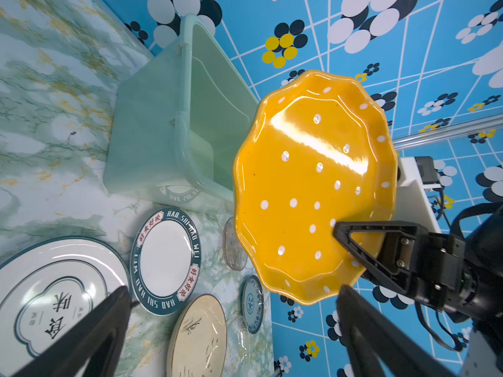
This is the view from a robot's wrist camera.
Q1. If you kept only the pixel columns with index below width / 2, would the part of the white plate seen at (46,287) still be visible?
A1. yes

Q2. Would the white plate seen at (46,287) get closer to the centre if the camera's view shifted left?
A2. yes

